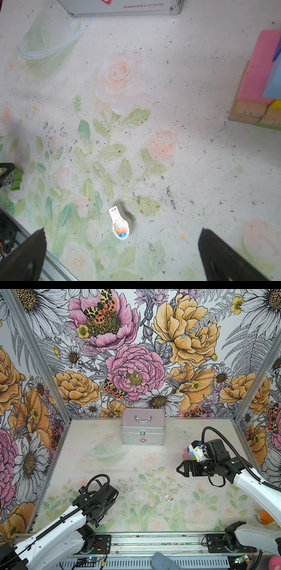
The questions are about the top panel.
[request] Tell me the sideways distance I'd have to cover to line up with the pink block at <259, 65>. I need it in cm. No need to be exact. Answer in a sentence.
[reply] The lateral shift required before the jaws line up with the pink block at <259, 65> is 13 centimetres right.
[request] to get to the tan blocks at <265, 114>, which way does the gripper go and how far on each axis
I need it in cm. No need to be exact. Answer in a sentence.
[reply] From the current fingertip position, the tan blocks at <265, 114> is reached by moving 15 centimetres right, 4 centimetres up and 10 centimetres forward.
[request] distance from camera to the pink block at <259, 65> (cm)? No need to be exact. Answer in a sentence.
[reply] From the viewpoint of this photo, the pink block at <259, 65> is 15 centimetres away.
